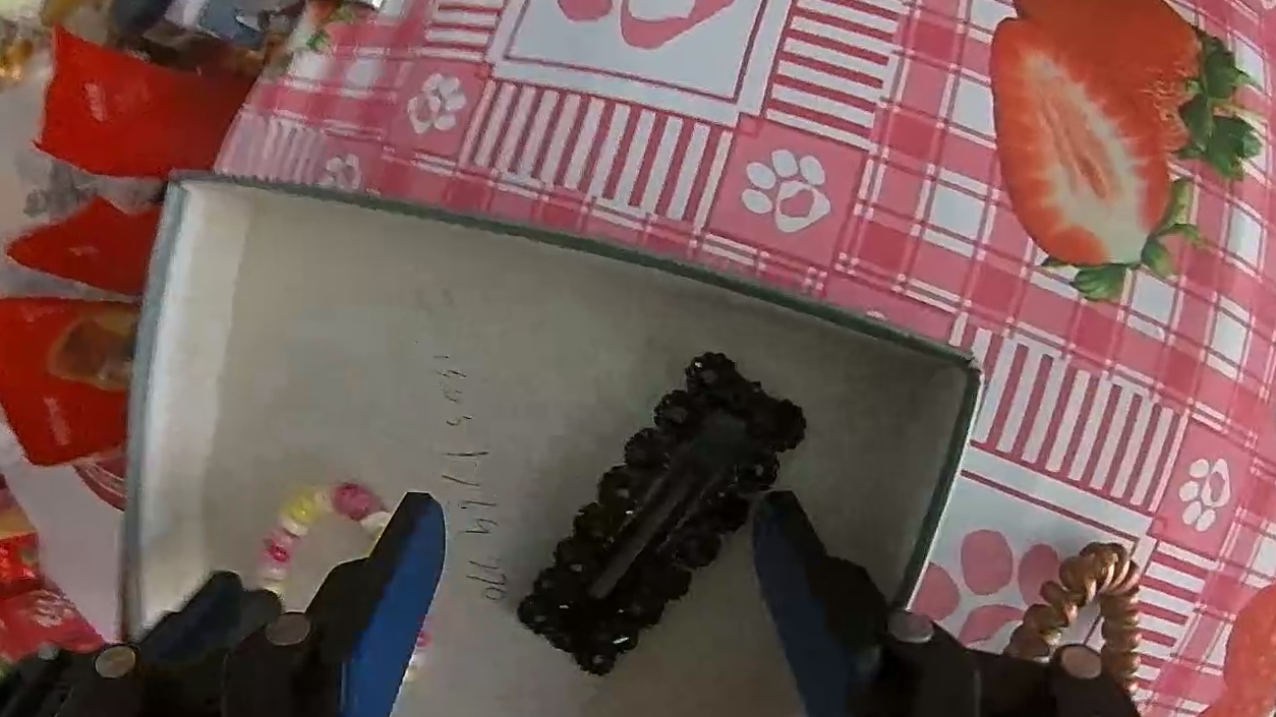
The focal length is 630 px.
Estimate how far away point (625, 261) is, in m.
0.114
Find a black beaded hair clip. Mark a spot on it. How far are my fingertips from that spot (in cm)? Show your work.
Where the fingertips would meet: pixel (602, 520), depth ≈ 12.9 cm
Black beaded hair clip: pixel (689, 478), depth ≈ 12.7 cm
Ahead = object depth - fingertip depth = 12.7 - 12.9 = -0.2 cm
Right of the fingertips ≈ 1.8 cm
Down from the fingertips ≈ -1.0 cm
Distance = √(ahead² + right² + down²) = √((-0.2)² + 1.8² + (-1.0)²) = 2.1 cm
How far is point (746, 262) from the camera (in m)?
0.135
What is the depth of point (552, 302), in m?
0.142
